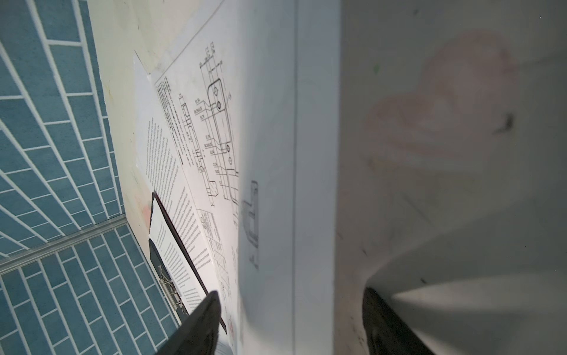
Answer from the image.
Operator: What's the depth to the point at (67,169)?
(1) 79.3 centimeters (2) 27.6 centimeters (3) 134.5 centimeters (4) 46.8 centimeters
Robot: 4
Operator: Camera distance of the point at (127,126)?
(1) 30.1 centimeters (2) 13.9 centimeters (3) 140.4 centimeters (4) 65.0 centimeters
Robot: 1
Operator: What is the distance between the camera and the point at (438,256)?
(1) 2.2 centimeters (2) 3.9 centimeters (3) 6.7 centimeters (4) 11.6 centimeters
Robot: 3
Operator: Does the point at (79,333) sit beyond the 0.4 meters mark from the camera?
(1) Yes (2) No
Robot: 1
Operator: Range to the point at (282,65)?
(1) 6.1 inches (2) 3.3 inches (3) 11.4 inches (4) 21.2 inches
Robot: 2
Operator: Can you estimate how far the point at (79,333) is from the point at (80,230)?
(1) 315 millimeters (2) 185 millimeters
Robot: 1
